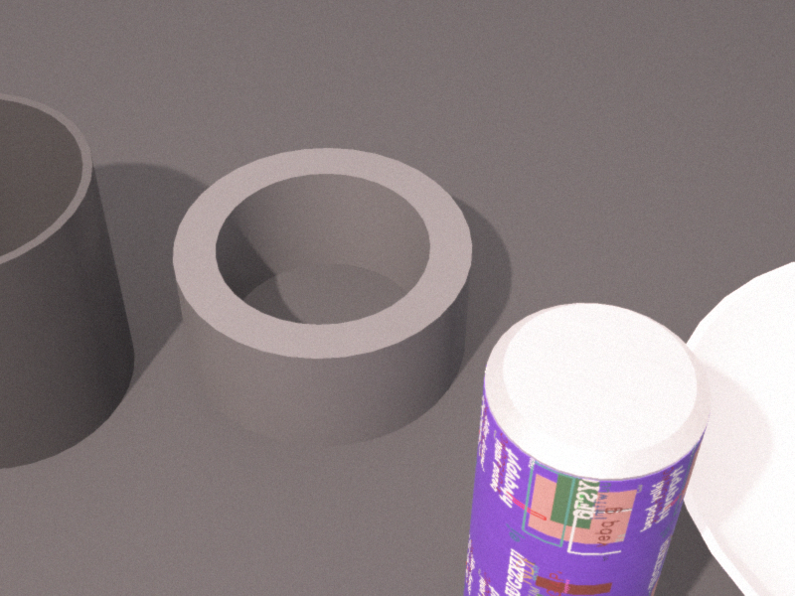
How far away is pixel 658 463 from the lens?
0.28m

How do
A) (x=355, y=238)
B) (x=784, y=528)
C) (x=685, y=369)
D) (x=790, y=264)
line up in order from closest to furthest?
(x=685, y=369)
(x=784, y=528)
(x=790, y=264)
(x=355, y=238)

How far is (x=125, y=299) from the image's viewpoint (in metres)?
0.49

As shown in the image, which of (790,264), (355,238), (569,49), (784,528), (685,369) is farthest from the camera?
(569,49)

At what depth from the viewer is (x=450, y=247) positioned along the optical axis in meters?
0.44

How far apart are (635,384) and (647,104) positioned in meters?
0.31

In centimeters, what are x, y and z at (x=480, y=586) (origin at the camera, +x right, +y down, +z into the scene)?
(2.3, 7.8, 33.9)

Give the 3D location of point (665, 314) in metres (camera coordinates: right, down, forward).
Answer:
(0.104, 0.006, 0.486)

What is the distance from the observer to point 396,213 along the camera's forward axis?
18.47 inches

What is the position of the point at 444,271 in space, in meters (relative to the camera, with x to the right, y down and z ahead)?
(0.016, -0.009, 0.434)

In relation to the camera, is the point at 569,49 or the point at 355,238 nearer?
the point at 355,238

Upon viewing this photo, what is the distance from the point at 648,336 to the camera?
300mm

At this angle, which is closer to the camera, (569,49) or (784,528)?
(784,528)

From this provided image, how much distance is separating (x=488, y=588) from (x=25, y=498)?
0.18 metres

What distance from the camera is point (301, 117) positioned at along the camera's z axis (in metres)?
0.57

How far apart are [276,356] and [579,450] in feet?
0.51

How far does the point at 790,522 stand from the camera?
0.42 meters

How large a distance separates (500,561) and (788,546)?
13.7 centimetres

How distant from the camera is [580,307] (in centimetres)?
30.6

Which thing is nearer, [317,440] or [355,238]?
[317,440]

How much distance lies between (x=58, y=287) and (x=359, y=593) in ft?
0.45

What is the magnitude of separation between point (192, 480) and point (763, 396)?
0.661ft

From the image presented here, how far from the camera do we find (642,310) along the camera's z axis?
1.600 feet
